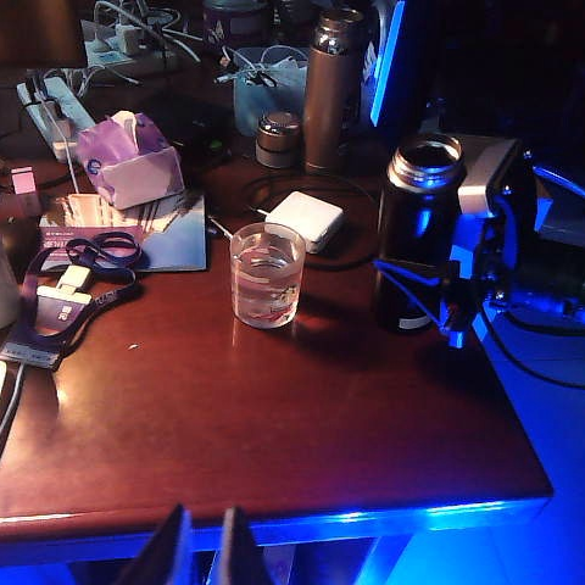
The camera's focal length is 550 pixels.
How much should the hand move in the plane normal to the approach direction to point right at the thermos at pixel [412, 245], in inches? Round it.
right: 5 in, down: 4 in

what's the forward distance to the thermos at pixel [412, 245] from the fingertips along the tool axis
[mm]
about 363 mm

